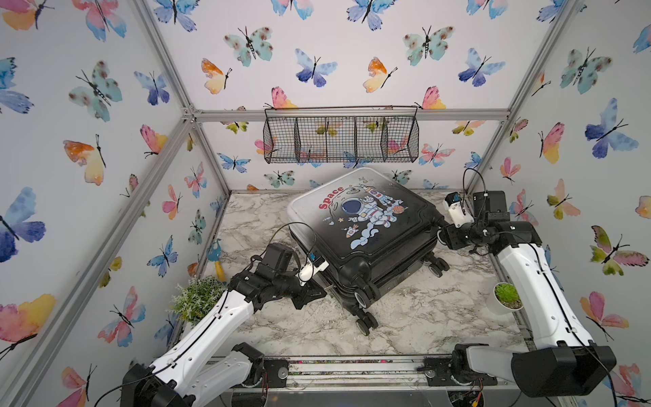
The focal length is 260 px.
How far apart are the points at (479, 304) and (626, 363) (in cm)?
34.8
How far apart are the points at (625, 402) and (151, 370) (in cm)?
98.9
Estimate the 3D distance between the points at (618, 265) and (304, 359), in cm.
84.9
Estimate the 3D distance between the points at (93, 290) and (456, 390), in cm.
95.2
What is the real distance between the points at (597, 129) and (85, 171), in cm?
125.5
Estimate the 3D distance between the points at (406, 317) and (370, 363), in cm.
18.9
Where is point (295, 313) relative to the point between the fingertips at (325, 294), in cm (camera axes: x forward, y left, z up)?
12.8, 10.6, -10.6
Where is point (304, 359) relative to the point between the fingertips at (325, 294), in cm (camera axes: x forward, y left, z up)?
4.3, 6.7, -21.3
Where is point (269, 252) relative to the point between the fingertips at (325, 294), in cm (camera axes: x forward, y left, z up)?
-13.4, 12.8, 14.0
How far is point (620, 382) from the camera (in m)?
0.598
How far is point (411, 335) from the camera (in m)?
0.823
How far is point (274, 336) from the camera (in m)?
0.824
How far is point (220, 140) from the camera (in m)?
1.045
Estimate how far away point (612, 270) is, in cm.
61.6
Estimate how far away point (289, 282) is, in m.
0.650
